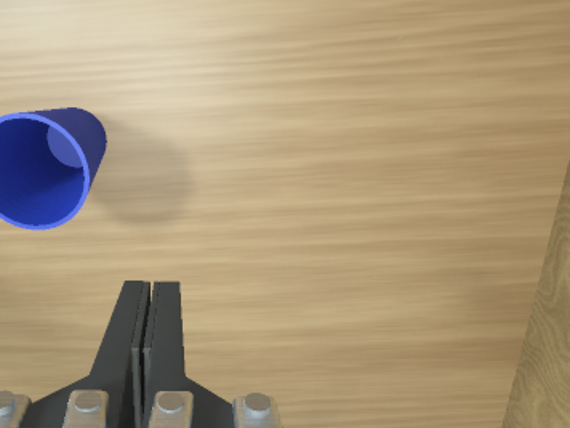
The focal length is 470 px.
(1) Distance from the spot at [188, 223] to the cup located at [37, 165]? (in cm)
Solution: about 13.5 cm
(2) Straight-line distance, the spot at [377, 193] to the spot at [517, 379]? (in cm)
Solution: about 42.6 cm
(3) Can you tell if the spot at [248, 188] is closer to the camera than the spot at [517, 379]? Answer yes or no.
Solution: yes
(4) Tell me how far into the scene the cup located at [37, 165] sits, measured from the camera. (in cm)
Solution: about 33.7 cm
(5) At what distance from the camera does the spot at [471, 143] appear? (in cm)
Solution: about 42.9 cm
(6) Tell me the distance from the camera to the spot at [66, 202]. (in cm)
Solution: about 30.6 cm
